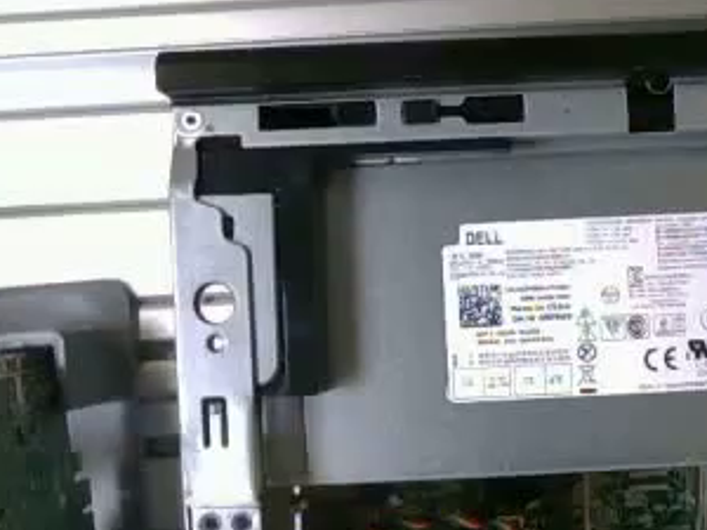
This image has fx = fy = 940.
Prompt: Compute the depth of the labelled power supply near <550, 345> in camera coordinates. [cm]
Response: 21.7 cm.

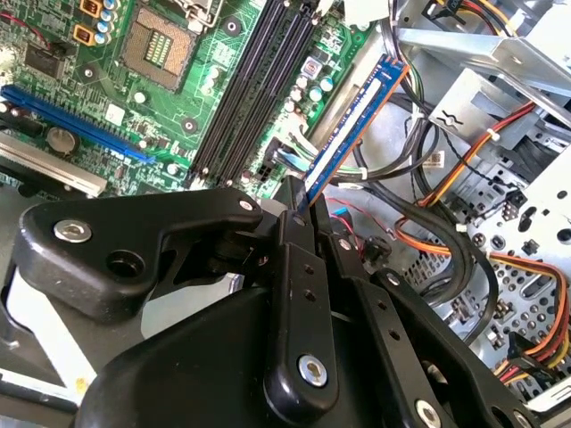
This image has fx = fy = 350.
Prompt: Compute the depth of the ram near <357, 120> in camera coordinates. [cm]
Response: 13.7 cm.

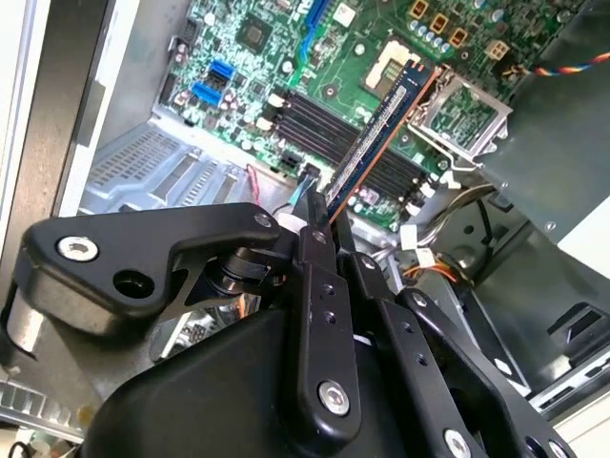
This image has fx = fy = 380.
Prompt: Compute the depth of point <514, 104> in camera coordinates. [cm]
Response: 30.0 cm.

